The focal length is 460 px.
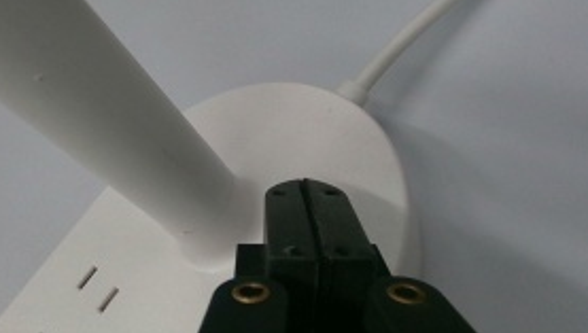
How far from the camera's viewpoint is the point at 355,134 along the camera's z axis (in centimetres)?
12.9

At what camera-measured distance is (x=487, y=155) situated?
0.476 feet

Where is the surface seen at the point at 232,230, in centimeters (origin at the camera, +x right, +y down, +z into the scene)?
(-1.6, 1.6, 11.6)

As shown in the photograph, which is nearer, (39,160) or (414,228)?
(414,228)

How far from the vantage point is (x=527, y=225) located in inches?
5.13

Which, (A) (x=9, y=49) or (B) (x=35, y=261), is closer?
(A) (x=9, y=49)

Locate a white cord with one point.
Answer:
[429, 15]

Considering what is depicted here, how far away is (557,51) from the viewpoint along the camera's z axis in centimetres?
15.6

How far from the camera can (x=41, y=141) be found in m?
0.23

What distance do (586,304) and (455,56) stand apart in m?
0.09

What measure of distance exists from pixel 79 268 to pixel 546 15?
0.17 metres

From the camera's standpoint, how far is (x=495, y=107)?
0.15 meters

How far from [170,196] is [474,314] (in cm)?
8.4

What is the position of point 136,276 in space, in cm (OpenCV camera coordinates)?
(-4.5, 3.2, 12.7)

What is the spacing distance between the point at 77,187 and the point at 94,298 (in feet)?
0.29

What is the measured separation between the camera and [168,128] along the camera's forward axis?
9.1cm

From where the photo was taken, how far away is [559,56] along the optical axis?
0.507 feet

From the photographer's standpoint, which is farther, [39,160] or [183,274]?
[39,160]
